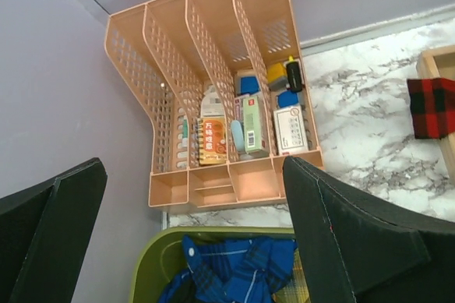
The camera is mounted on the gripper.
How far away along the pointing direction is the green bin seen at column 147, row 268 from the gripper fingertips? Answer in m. About 0.049 metres, forward only.
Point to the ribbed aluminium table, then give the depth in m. I don't see a ribbed aluminium table.
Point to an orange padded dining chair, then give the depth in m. This photo doesn't show any orange padded dining chair.
